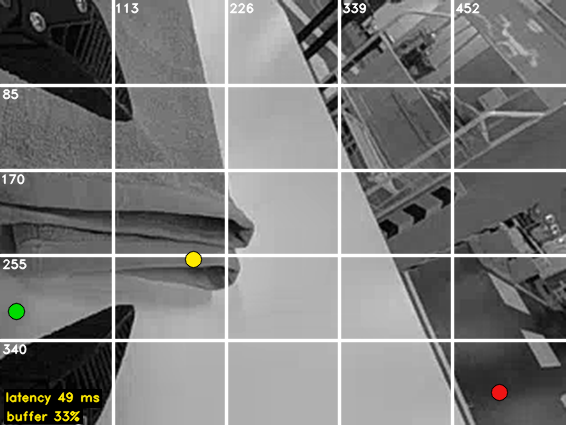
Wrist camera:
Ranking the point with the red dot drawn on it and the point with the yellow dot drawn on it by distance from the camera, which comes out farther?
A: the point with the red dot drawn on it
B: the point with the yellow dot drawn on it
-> A
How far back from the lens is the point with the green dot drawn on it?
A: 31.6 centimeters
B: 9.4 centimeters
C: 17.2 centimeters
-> C
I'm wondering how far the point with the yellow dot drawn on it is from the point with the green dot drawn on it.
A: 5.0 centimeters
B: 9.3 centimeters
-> B
